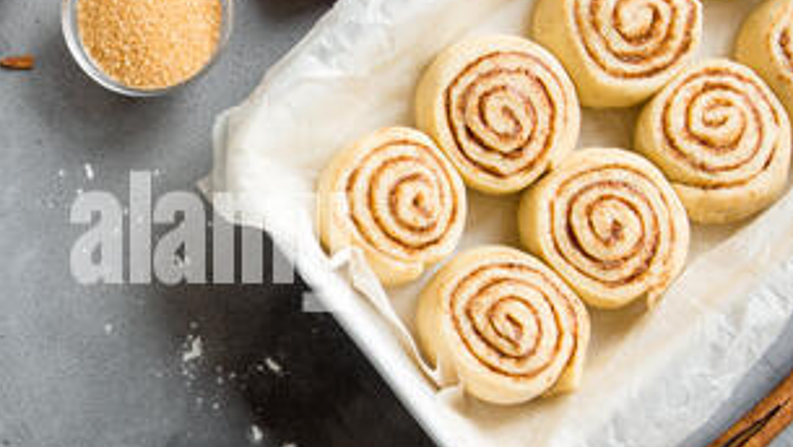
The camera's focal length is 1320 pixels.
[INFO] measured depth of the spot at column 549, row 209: 51.9 centimetres
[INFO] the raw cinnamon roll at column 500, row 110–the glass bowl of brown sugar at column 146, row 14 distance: 14.4 centimetres
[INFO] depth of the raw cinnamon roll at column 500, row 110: 51.4 centimetres
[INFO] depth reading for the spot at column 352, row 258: 50.2 centimetres
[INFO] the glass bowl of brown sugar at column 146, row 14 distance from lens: 52.3 centimetres
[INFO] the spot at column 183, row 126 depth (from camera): 54.6 centimetres
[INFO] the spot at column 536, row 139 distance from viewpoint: 51.7 centimetres
